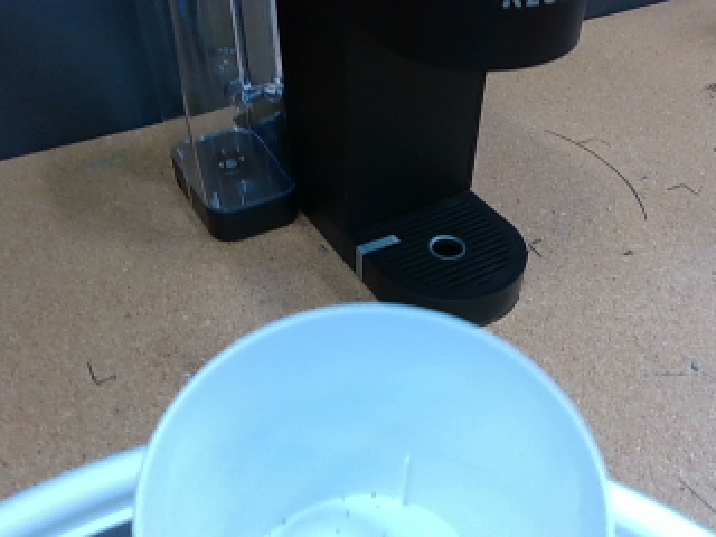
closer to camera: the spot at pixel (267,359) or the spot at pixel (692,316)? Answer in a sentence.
The closer one is the spot at pixel (267,359).
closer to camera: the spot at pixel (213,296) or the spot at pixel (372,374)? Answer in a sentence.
The closer one is the spot at pixel (372,374).
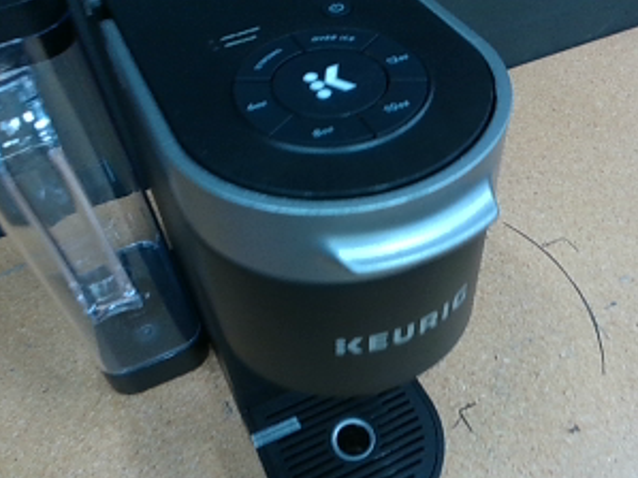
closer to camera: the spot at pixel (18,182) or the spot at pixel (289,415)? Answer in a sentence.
The closer one is the spot at pixel (18,182).
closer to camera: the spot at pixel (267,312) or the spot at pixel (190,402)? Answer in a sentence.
The closer one is the spot at pixel (267,312).
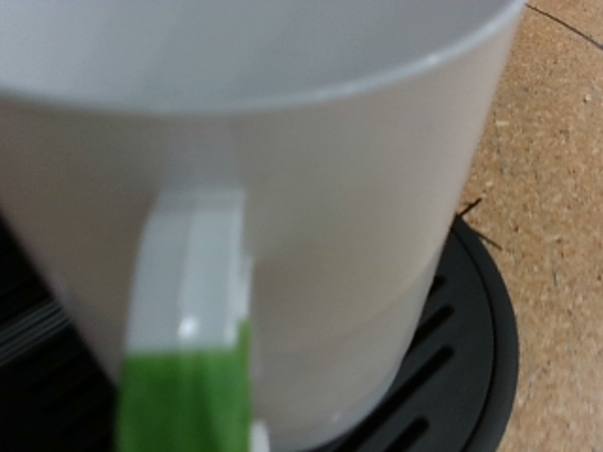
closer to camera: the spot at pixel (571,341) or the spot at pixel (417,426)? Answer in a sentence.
The closer one is the spot at pixel (417,426).
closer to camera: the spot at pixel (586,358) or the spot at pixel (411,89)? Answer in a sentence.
The closer one is the spot at pixel (411,89).
